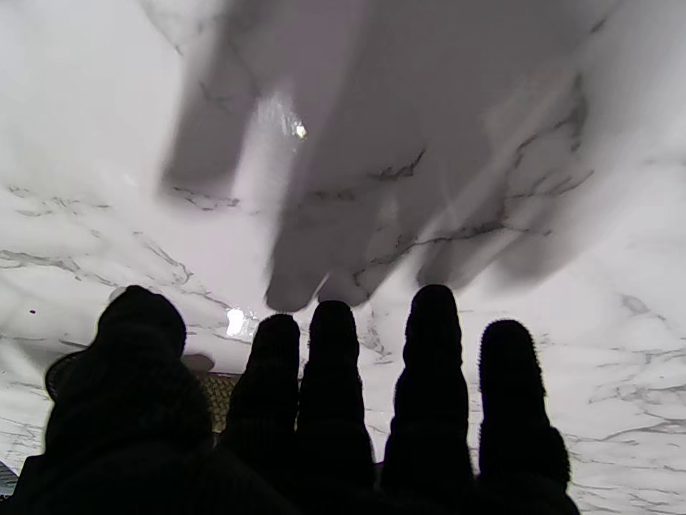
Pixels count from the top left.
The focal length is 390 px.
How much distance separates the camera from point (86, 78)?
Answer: Close to 4.1 in.
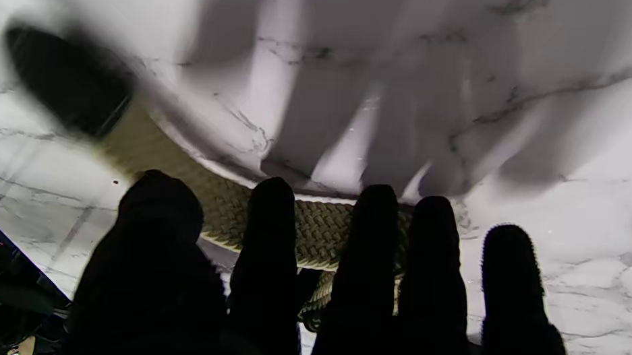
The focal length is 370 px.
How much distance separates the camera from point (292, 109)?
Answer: Close to 5.2 in.
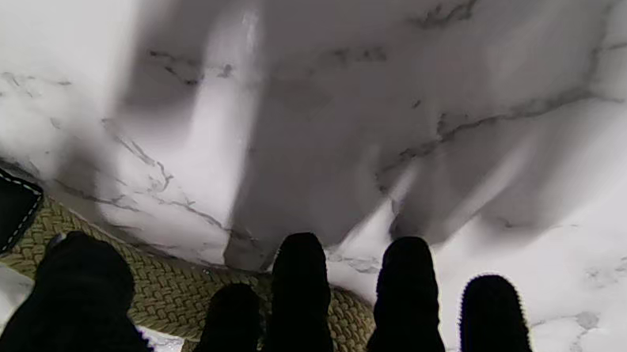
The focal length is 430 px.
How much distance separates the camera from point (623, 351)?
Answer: Close to 7.4 in.
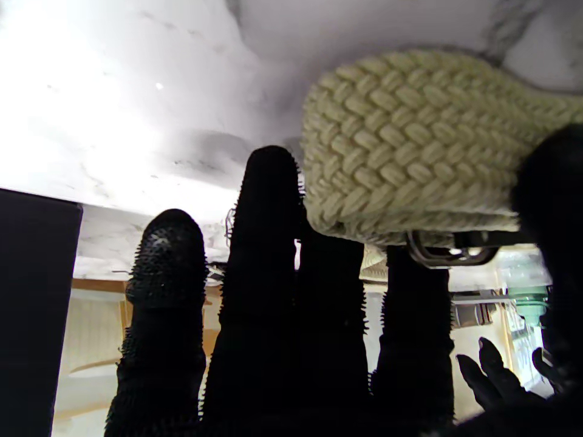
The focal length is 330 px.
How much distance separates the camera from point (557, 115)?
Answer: Close to 2.9 in.
